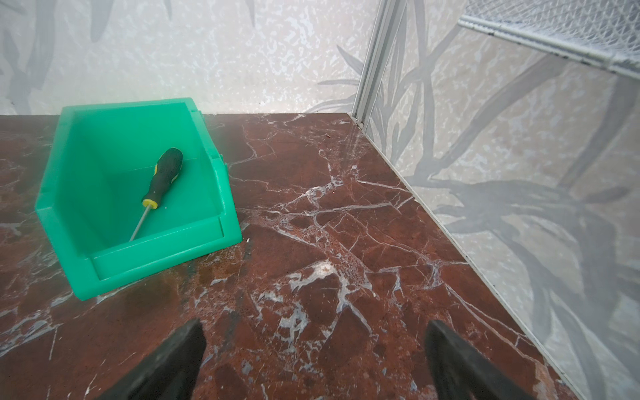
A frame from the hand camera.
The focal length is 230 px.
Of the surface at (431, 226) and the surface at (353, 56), the surface at (431, 226) is lower.
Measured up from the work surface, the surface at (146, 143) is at 3.5 cm.
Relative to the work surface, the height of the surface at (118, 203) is 0.0 cm.
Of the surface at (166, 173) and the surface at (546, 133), the surface at (166, 173) is lower.
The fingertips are 10.9 cm off the work surface.
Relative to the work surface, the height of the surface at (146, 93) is 1.6 cm.
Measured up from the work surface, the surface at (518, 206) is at 5.1 cm.
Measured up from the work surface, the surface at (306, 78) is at 4.9 cm.
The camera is 21.0 cm above the work surface.
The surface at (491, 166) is 6.6 cm above the work surface.
